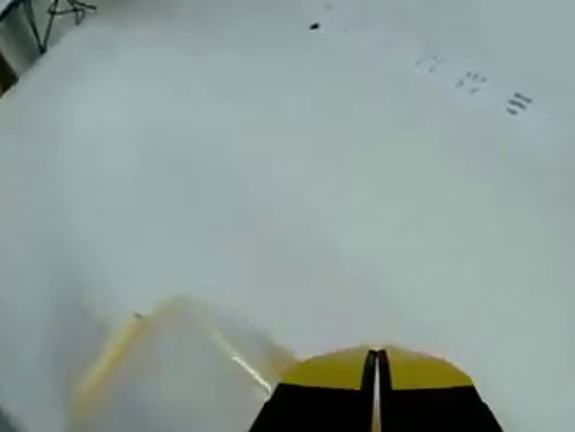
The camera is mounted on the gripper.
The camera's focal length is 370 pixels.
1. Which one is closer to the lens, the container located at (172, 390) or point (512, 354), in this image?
point (512, 354)
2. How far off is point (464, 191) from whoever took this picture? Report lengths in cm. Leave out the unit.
21.1
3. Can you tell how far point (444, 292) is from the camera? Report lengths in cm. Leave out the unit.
18.6
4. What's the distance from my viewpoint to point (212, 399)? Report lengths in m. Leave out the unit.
0.193
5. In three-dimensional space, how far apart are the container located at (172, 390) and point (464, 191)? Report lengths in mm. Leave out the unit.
219
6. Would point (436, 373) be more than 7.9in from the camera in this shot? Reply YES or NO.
NO
